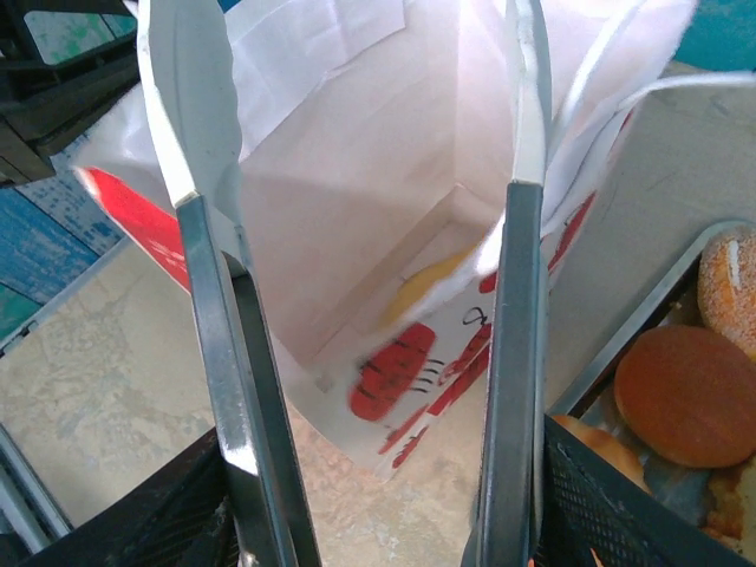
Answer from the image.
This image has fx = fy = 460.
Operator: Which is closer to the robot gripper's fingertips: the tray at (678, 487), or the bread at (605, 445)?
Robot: bread
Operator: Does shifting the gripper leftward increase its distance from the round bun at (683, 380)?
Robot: yes
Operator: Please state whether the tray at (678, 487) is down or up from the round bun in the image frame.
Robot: down
